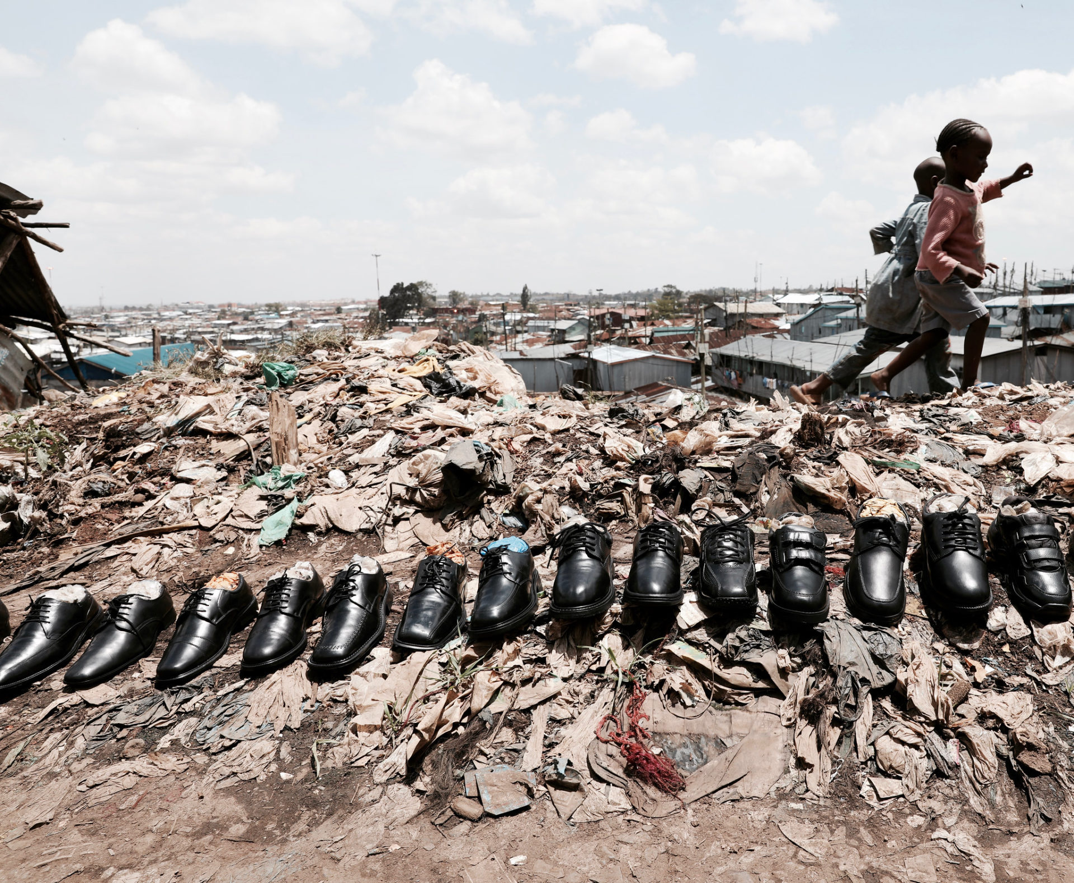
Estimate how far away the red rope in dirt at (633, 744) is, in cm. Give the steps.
Edge pixels: (606, 715), (682, 789)
Real size across the line of sight ≈ 33.5 cm
Apparent size = √((682 - 606)² + (789 - 715)²) = 106 px
Focal length ≈ 600 px
Depth = focal length · real size / apparent size = 600 · 33.5 / 106 = 189.6 cm
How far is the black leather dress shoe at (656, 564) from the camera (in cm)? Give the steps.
Edge pixels: (655, 521), (655, 605)
Real size across the line of sight ≈ 35.0 cm
Apparent size = 605 - 521 = 84 px
Depth = focal length · real size / apparent size = 600 · 35.0 / 84 = 250.0 cm
